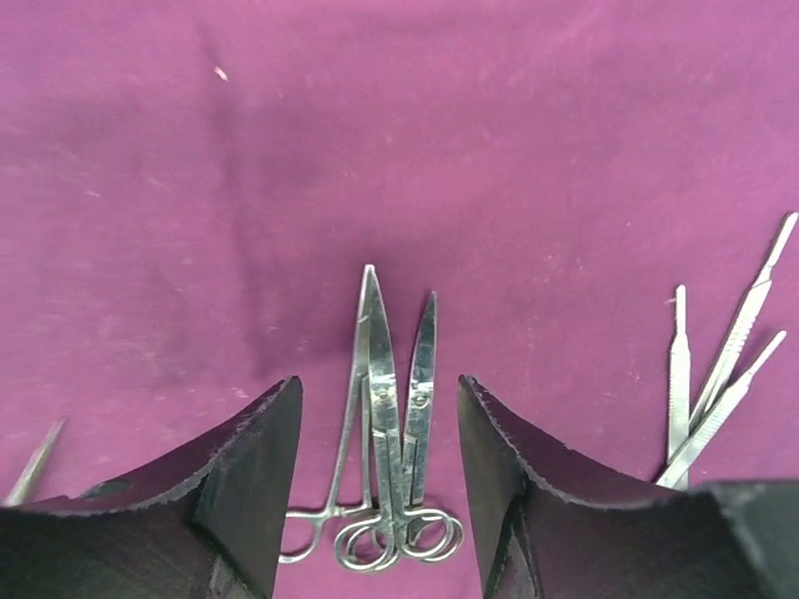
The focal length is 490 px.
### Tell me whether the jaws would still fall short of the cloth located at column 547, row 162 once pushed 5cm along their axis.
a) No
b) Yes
b)

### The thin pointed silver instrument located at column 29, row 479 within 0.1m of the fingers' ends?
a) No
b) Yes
a)

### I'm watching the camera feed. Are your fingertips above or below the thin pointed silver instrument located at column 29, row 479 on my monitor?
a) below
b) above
b)

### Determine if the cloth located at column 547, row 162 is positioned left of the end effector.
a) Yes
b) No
b)

